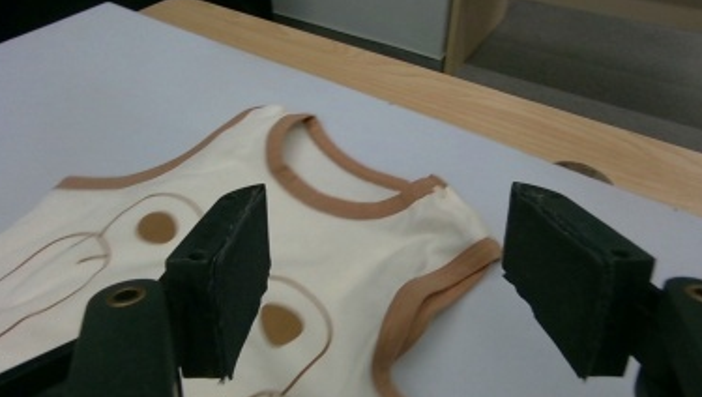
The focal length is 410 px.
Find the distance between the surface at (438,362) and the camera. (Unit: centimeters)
18.8
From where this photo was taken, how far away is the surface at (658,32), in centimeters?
165.5
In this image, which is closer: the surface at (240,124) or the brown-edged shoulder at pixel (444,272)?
brown-edged shoulder at pixel (444,272)
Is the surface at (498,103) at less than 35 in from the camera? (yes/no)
Yes.
